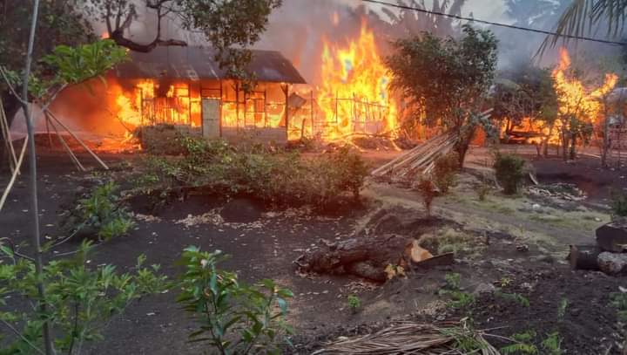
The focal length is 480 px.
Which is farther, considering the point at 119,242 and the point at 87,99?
the point at 87,99

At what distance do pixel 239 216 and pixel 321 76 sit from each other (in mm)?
24417

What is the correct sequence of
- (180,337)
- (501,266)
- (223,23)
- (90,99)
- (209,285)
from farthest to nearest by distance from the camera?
(90,99)
(223,23)
(501,266)
(180,337)
(209,285)

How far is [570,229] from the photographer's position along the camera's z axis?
8.36 meters

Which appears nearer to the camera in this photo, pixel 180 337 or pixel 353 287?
pixel 180 337

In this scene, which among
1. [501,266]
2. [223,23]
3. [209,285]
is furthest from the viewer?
[223,23]

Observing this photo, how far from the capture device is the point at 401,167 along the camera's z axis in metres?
13.9

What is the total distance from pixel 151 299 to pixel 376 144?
63.2 ft

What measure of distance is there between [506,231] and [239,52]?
10.0 meters

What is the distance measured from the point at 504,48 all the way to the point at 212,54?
25093 mm

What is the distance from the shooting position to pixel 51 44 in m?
12.6

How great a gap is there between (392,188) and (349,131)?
15.2 metres

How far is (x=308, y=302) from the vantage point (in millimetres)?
5773

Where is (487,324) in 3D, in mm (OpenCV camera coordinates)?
(1339, 1134, 3686)

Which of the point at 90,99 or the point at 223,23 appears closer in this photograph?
the point at 223,23

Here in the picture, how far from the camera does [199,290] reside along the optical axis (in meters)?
2.18

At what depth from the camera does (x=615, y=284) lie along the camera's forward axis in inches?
175

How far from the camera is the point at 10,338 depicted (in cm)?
447

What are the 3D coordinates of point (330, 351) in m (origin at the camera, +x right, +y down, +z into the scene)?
(0.11, 1.14, 3.13)

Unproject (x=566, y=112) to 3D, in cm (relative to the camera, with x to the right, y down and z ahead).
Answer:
(862, -220, 1630)

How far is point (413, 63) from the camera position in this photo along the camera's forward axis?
14.4 m

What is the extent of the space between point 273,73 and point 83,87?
70.5ft

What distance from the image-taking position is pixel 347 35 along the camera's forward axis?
114 ft
